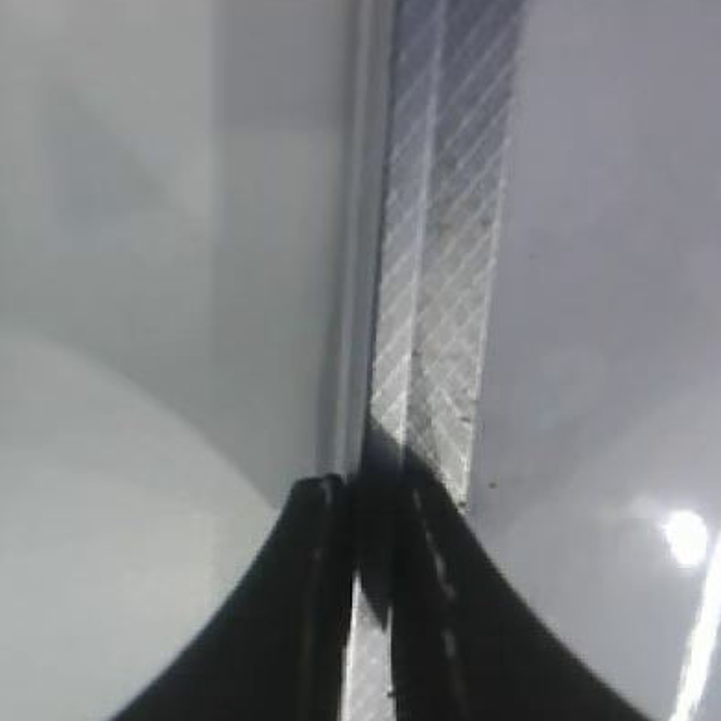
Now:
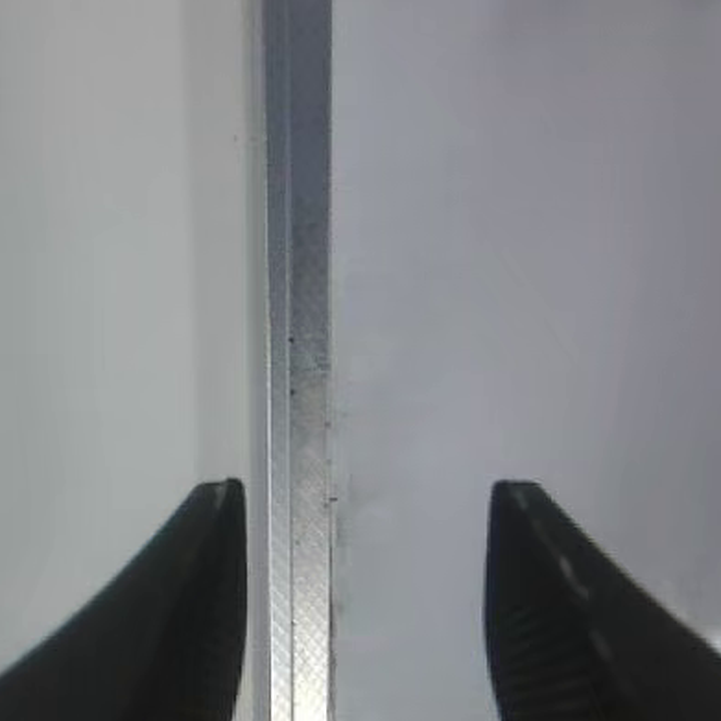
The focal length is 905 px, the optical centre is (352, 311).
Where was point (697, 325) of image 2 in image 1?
out of view
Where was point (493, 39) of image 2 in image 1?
out of view
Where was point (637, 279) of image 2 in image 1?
out of view
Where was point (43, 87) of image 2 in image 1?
out of view
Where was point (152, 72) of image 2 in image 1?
out of view
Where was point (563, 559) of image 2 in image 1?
on the gripper
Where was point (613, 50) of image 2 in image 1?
out of view
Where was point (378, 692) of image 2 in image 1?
out of view
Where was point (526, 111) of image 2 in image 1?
out of view
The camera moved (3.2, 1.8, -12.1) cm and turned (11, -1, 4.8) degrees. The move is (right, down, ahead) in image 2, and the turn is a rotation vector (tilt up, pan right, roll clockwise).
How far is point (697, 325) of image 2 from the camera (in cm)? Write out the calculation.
Match in image 1: out of view, so can't triangulate
Depth ≈ 27.1 cm
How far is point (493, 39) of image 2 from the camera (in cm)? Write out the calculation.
Match in image 1: out of view, so can't triangulate
Depth ≈ 23.8 cm
